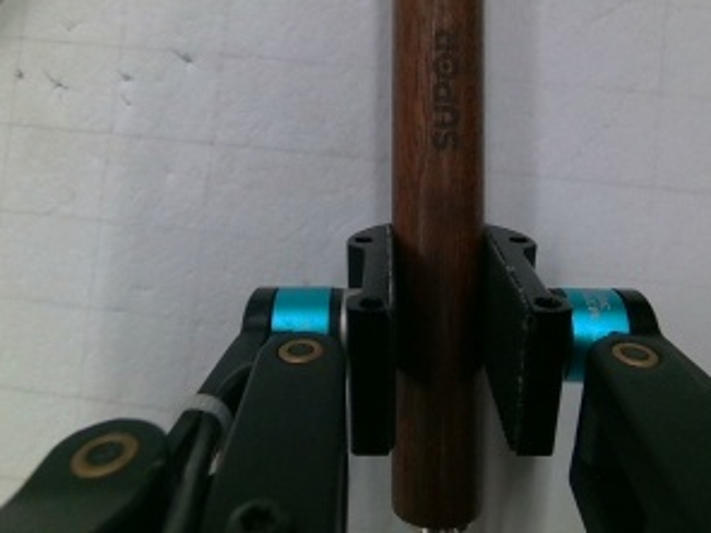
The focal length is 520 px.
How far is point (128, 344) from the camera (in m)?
0.117
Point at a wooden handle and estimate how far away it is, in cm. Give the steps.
Location: (438, 3)
Endpoints: (395, 242), (481, 242)
Size in the image = 481 - 395 = 86 px
Real size ≈ 1.5 cm
Depth = focal length · real size / size in the image = 520 · 1.5 / 86 = 9.1 cm
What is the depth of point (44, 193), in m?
0.119
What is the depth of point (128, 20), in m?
0.119
